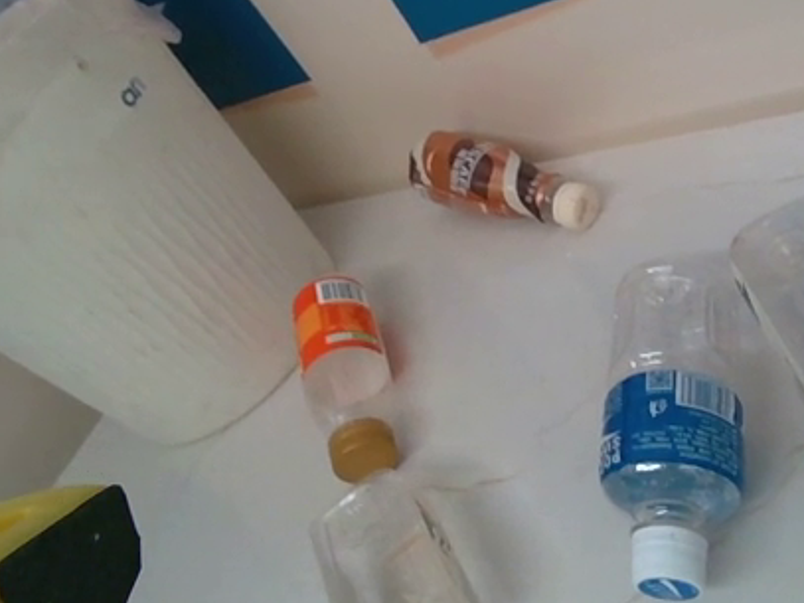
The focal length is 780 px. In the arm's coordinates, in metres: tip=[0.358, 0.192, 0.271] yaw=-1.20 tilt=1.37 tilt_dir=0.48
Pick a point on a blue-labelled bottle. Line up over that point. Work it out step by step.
Blue-labelled bottle: pixel (670, 420)
Spot straight below the gripper: below the image
Offset right in the image ~ -0.025 m
Offset up in the image ~ 0.160 m
Image right, in the arm's axes = (cos(yaw), sin(yaw)) = (cos(-1.20), sin(-1.20)) = (0.362, -0.932)
Image up, in the arm's axes = (-sin(yaw), cos(yaw)) = (0.932, 0.362)
Move = offset right * image right + offset up * image up = -0.025 * (0.362, -0.932) + 0.160 * (0.932, 0.362) = (0.140, 0.081) m
Goal = tip + move = (0.358, 0.192) + (0.140, 0.081) = (0.498, 0.273) m
Length of the move = sqrt(0.140**2 + 0.081**2) = 0.162 m
Lined up before the move (within 0.02 m)? 0.162 >= 0.02, so no
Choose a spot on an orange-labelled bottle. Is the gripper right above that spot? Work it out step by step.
Orange-labelled bottle: pixel (340, 341)
Spot straight below the gripper: below the image
Offset right in the image ~ -0.229 m
Offset up in the image ~ 0.300 m
Image right, in the arm's axes = (cos(yaw), sin(yaw)) = (cos(-1.20), sin(-1.20)) = (0.362, -0.932)
Image up, in the arm's axes = (-sin(yaw), cos(yaw)) = (0.932, 0.362)
Move = offset right * image right + offset up * image up = -0.229 * (0.362, -0.932) + 0.300 * (0.932, 0.362) = (0.197, 0.322) m
Goal = tip + move = (0.358, 0.192) + (0.197, 0.322) = (0.555, 0.514) m
Length of the move = sqrt(0.197**2 + 0.322**2) = 0.377 m
Lined up (within 0.02 m)? 0.377 >= 0.02, so no
